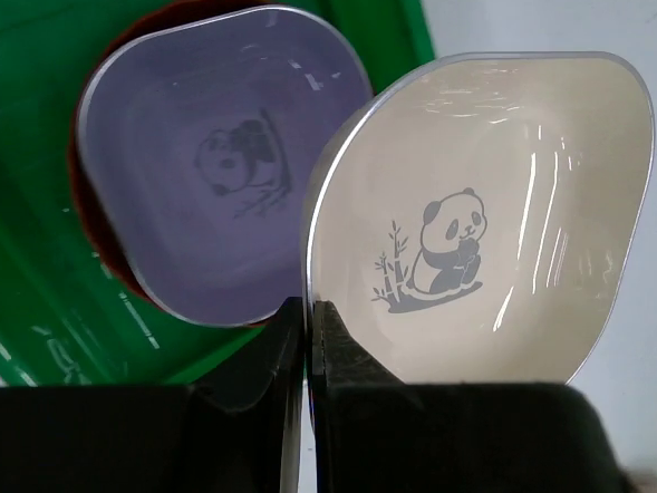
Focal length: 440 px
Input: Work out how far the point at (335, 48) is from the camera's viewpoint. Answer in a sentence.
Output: Looking through the camera, the point at (335, 48) is about 22.3 centimeters away.
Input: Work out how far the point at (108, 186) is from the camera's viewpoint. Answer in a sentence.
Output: The picture puts the point at (108, 186) at a depth of 19.5 centimeters.
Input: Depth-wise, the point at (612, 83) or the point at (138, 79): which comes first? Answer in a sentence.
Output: The nearer to the camera, of the point at (612, 83) and the point at (138, 79), is the point at (612, 83).
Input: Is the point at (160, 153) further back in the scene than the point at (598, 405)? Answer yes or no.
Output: No
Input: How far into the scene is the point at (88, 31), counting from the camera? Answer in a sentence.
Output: The point at (88, 31) has a depth from the camera of 21.3 centimeters.
